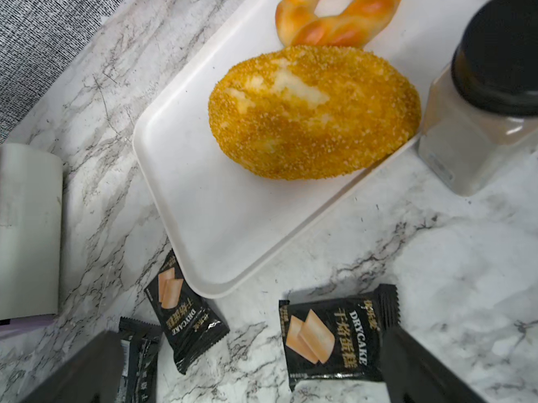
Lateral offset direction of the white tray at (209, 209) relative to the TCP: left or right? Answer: left
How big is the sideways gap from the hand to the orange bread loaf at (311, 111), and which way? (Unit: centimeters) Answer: right 3.8
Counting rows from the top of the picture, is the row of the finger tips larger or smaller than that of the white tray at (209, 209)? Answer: larger
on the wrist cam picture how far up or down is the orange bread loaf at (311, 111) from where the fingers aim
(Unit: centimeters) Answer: up 5.2
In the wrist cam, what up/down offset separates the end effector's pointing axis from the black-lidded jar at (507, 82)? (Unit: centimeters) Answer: up 7.7
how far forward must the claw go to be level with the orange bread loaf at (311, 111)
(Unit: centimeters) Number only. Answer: 12.0
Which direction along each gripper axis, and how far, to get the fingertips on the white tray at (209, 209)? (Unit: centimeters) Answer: left 4.1; down 4.3; forward 16.5
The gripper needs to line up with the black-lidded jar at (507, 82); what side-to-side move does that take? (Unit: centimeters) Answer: right 8.5
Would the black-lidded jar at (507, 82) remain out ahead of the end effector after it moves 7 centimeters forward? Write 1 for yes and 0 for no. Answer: 0
